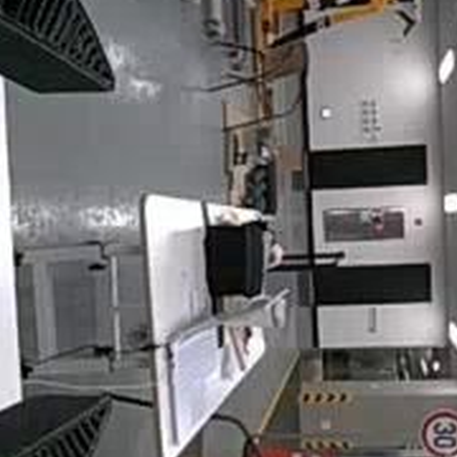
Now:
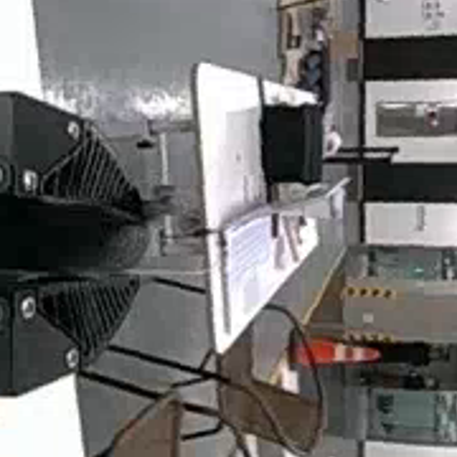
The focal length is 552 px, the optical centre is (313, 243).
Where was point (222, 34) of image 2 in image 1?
[171, 155]
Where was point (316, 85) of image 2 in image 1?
[262, 196]
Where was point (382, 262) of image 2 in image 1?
[336, 366]
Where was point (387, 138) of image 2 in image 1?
[335, 243]
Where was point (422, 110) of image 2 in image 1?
[367, 215]
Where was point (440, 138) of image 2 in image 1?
[385, 241]
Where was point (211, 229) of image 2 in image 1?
[159, 344]
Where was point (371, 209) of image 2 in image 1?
[323, 313]
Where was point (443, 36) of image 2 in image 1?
[381, 148]
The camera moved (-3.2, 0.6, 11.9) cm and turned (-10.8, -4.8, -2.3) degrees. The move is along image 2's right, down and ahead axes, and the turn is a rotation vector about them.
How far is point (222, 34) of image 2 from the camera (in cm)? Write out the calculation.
In image 1: (171, 155)
Lens distortion: small
Corrected for the turn = (171, 155) rotated by (10.8, 4.8, 2.3) degrees = (220, 41)
Parallax in y = 41 − 34 = 7 px, too small to triangulate
Depth by eye ≈ 313.4 cm
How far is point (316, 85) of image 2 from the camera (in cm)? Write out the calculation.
In image 1: (262, 196)
Lens distortion: small
Corrected for the turn = (262, 196) rotated by (10.8, 4.8, 2.3) degrees = (312, 87)
Parallax in x = 312 − 316 = -4 px, too small to triangulate
Depth by eye ≈ 521.6 cm
